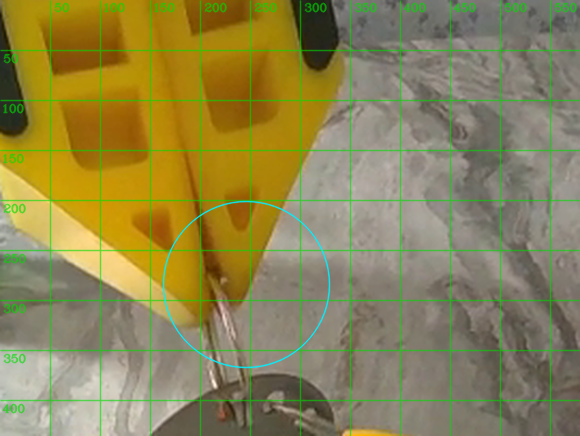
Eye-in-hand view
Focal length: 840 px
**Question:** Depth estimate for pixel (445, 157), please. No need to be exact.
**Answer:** approximately 62 cm

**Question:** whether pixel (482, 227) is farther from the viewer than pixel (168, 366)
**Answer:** yes

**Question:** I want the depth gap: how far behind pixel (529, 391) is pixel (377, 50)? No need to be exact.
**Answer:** approximately 28 cm

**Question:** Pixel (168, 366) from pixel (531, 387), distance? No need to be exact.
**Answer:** approximately 19 cm

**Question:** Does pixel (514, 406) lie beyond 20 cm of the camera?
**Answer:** yes

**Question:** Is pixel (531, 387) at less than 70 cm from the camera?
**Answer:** yes

